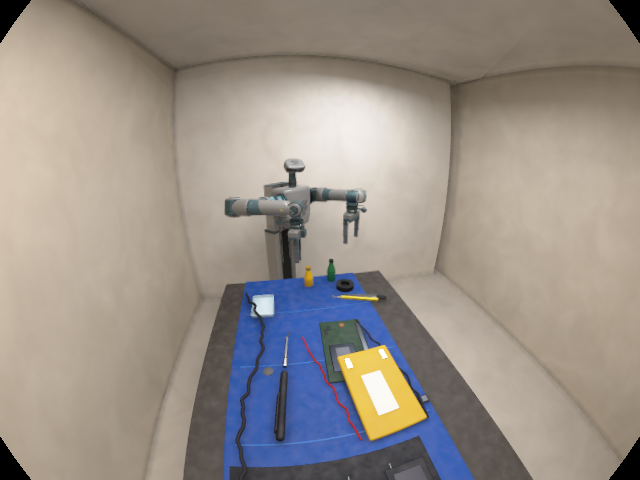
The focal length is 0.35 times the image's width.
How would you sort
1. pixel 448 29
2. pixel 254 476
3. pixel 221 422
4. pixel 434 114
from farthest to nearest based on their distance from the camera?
pixel 434 114
pixel 448 29
pixel 221 422
pixel 254 476

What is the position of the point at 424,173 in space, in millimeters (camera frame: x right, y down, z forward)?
(1206, -768, 2345)

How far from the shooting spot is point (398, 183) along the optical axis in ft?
7.67

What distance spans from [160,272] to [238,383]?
133.1 centimetres

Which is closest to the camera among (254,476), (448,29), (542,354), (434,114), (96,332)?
(254,476)

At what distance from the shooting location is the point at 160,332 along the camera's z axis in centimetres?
137.4

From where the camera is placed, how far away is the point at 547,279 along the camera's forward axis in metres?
1.23

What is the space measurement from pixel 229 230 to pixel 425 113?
250.5 cm

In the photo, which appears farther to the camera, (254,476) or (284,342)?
(284,342)

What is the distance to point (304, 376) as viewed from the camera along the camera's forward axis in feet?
2.53

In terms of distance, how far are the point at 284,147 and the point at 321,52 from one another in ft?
3.41

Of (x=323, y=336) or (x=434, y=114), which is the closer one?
(x=323, y=336)

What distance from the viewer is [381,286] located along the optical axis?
1.38 metres

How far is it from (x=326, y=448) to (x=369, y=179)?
2.25m

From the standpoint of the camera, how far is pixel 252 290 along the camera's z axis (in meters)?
1.34

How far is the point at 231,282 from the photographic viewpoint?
2418 millimetres

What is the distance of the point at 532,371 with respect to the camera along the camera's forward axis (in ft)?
3.69

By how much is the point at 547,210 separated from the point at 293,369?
2.23 metres

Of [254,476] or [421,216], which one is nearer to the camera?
[254,476]

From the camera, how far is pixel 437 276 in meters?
2.82

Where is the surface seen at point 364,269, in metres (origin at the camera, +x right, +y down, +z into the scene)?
(0.533, 0.353, 2.659)

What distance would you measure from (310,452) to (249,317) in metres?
0.75

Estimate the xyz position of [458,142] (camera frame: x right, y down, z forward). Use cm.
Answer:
(170.6, -120.1, 224.5)
